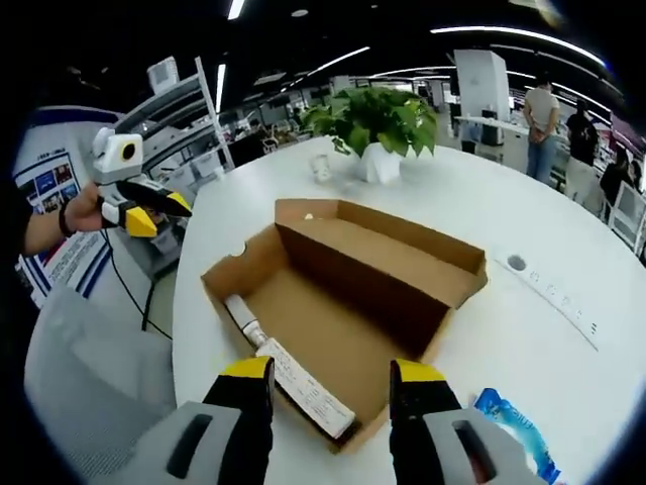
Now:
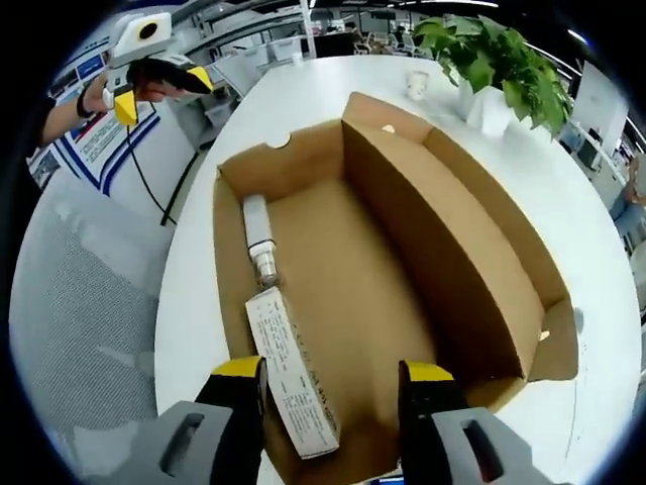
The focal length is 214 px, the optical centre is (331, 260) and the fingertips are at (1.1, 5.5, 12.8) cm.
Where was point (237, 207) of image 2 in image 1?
[223, 306]
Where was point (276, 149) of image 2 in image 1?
[239, 256]
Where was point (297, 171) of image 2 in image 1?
[257, 269]
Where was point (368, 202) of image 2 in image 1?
[314, 274]
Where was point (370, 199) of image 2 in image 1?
[314, 271]
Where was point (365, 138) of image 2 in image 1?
[295, 231]
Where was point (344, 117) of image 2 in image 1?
[276, 220]
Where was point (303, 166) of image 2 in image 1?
[261, 264]
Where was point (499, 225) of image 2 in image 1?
[411, 245]
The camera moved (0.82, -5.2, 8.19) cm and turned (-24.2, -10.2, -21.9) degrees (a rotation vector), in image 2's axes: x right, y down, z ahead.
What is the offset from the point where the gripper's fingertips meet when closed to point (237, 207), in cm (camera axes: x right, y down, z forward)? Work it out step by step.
Same point in image 1: (223, 306)
Lens distortion: too large to triangulate
Depth by eye ≈ 23.0 cm
Right of the camera ≈ -11.1 cm
Down from the camera ≈ -6.2 cm
From the fingertips = (right, down, depth) - fingertips = (-11.1, -6.2, 23.0) - (1.1, 5.5, 12.8) = (-12.2, -11.7, 10.2) cm
Would closing now pinch that exact spot? no
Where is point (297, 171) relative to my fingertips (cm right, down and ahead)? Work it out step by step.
Same point in image 1: (257, 269)
Lens distortion: too large to triangulate
Depth by eye ≈ 24.5 cm
Right of the camera ≈ -4.2 cm
Down from the camera ≈ -11.0 cm
From the fingertips = (right, down, depth) - fingertips = (-4.2, -11.0, 24.5) - (1.1, 5.5, 12.8) = (-5.3, -16.5, 11.7) cm
Would closing now pinch that exact spot? no
